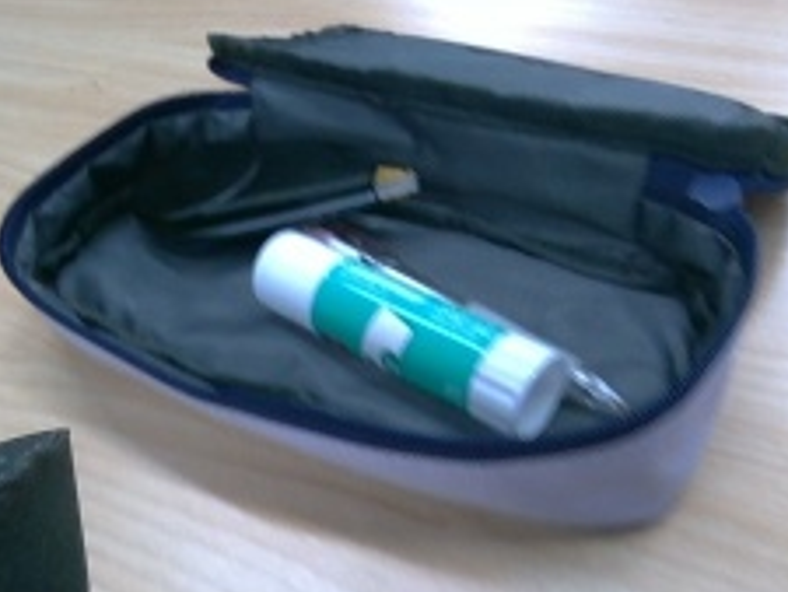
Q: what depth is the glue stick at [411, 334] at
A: I'd estimate 204 mm.
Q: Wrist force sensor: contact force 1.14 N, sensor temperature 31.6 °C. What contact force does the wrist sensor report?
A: 1.14 N
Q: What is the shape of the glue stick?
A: The glue stick is cylindrical.
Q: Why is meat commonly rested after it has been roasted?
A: Resting allows the meat to retain more of its juices when it is carved.
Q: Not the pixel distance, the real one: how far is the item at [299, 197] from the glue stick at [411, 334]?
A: About 91 mm, straight-line.
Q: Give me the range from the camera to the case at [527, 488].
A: About 177 mm from the camera.
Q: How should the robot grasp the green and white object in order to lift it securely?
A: Grip gently across its middle.
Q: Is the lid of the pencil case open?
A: Yes, the lid of the pencil case is open.
